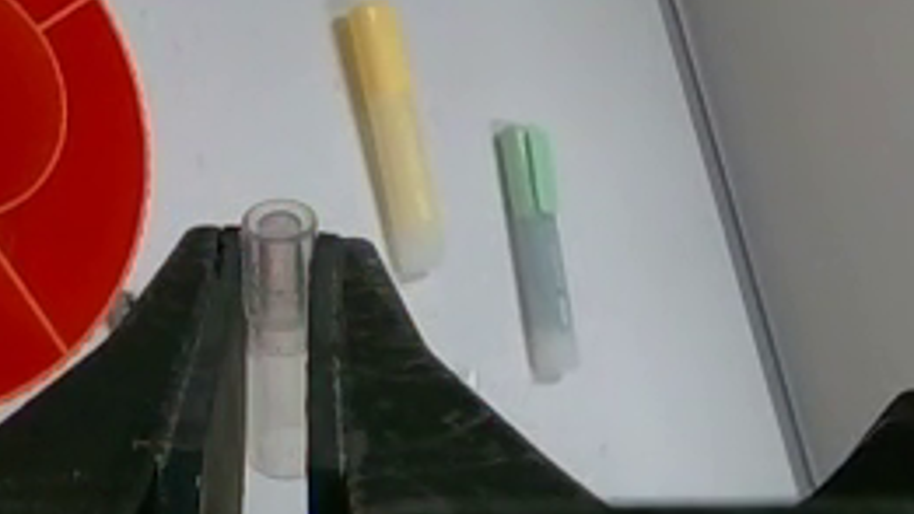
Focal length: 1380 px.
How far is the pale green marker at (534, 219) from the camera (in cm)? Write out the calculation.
Actual size: about 11.9 cm
Endpoints: (520, 127), (559, 379)
Size in pixels = sqrt((559 - 520)^2 + (379 - 127)^2) = 255 px
Depth = focal length * actual size / size in pixels = 1380 * 11.9 / 255 = 64.4 cm
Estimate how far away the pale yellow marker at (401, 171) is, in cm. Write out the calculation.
Actual size: about 12.0 cm
Endpoints: (364, 1), (424, 274)
Size in pixels = sqrt((424 - 364)^2 + (274 - 1)^2) = 280 px
Depth = focal length * actual size / size in pixels = 1380 * 12.0 / 280 = 59.1 cm
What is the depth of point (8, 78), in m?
0.34
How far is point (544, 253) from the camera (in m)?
0.64
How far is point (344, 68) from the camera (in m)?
0.59
